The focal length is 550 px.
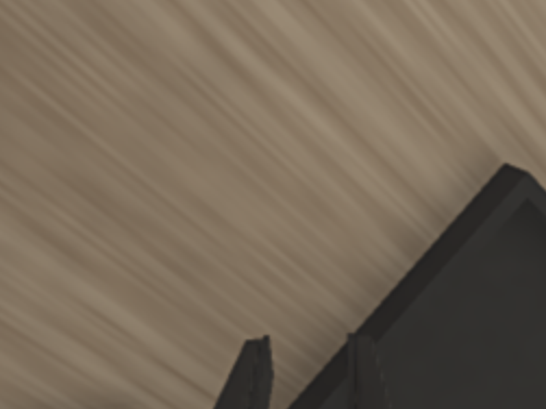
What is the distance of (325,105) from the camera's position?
125mm

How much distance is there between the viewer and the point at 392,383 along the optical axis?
0.470 feet

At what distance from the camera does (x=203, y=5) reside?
0.117m

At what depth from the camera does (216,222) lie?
13.0 cm

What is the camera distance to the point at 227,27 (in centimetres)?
11.8

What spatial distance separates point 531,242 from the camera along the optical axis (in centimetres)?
13.7
